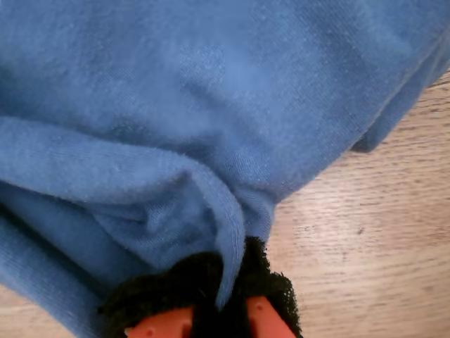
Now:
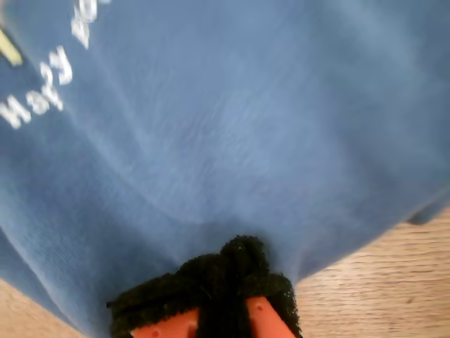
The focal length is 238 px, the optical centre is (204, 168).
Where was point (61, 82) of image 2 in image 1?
out of view
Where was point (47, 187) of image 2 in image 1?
out of view
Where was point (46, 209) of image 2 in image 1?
out of view
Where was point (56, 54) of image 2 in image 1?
out of view
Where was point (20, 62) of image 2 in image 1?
out of view
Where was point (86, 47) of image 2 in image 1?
out of view
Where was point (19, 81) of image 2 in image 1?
out of view
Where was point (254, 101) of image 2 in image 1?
out of view
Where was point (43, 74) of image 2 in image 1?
out of view
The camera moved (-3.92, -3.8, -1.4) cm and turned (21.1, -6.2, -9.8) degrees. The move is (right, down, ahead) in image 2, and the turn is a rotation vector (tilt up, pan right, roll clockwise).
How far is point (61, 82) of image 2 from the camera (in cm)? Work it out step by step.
Same point in image 1: out of view, so can't triangulate
Depth by eye ~ 10.0 cm
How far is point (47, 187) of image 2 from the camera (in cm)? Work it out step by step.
Same point in image 1: out of view, so can't triangulate
Depth by eye ~ 10.4 cm
